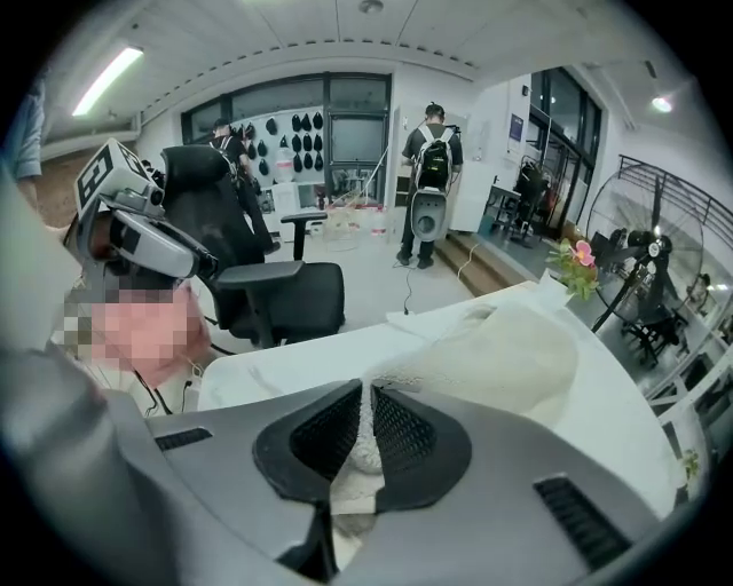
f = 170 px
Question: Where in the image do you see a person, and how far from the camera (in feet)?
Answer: (434, 159), 4.0ft

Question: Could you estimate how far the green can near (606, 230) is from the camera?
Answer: No green can visible

